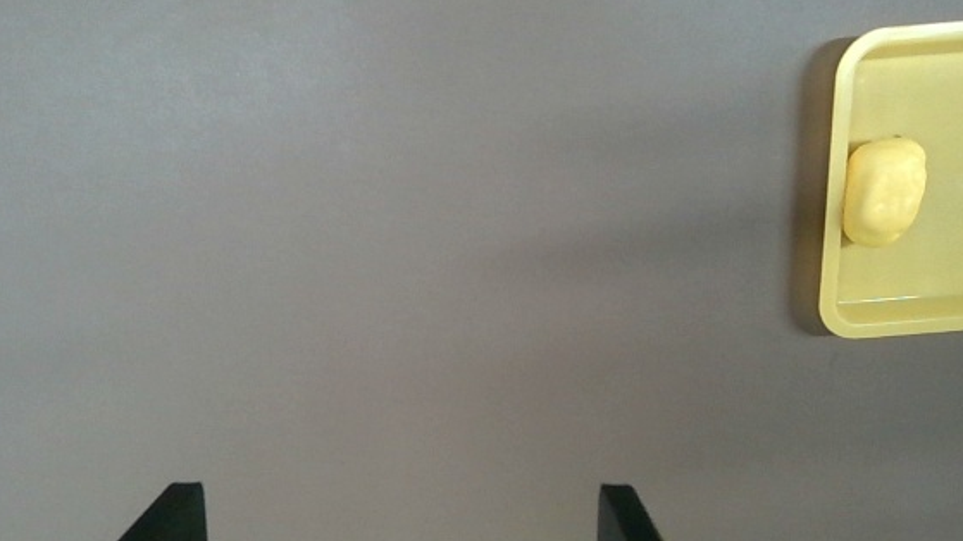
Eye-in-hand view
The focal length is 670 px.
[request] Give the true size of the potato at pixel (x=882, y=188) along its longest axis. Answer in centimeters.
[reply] 9.1 centimeters
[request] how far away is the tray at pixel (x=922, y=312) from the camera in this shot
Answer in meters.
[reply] 0.601 meters
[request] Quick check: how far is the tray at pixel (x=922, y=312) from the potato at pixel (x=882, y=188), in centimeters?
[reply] 14.2 centimeters
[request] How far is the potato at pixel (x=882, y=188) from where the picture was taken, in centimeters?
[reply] 54.2 centimeters
